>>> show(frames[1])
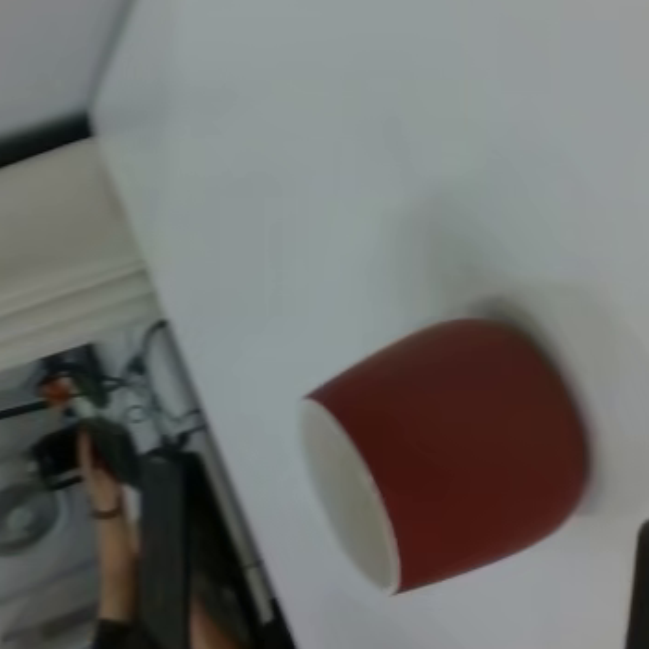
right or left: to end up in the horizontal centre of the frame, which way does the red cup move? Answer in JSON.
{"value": "left"}

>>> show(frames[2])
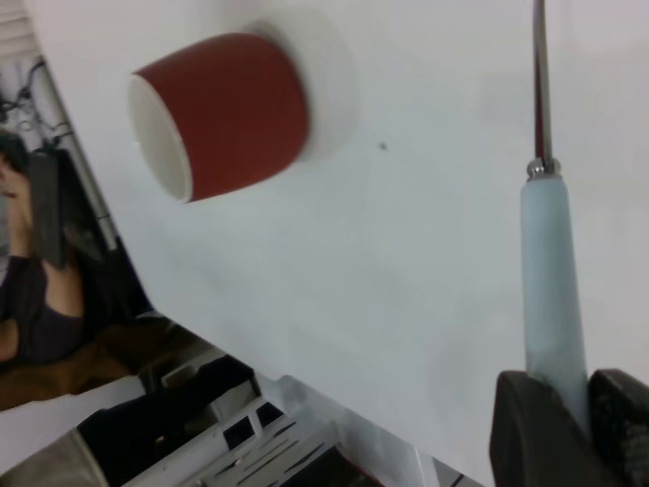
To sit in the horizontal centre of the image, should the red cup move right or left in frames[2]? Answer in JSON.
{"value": "right"}

